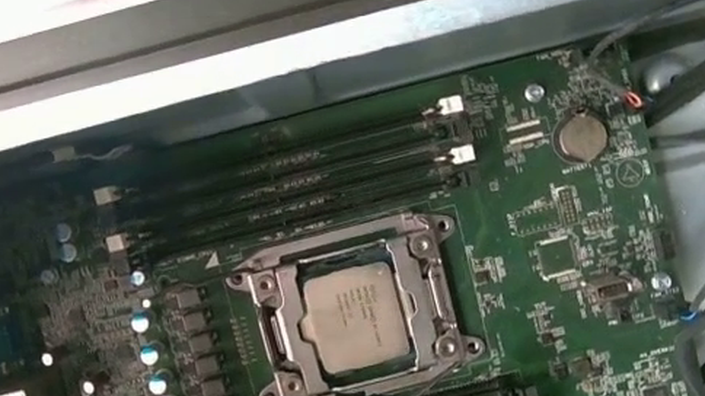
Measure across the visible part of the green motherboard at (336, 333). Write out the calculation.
True span ~ 28.4 cm
Endpoints: (54, 380), (673, 277)
Apparent span = sqrt((673 - 54)**2 + (380 - 277)**2) = 628 px
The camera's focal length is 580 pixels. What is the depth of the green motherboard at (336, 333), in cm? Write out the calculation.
Distance = focal length * true span / apparent span = 580 * 28.4 / 628 = 26.2 cm
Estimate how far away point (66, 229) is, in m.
0.25
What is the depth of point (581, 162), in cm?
25.2
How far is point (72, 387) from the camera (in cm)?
26.4
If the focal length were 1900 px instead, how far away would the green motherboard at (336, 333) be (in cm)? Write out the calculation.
Distance = focal length * true span / apparent span = 1900 * 28.4 / 628 = 85.9 cm
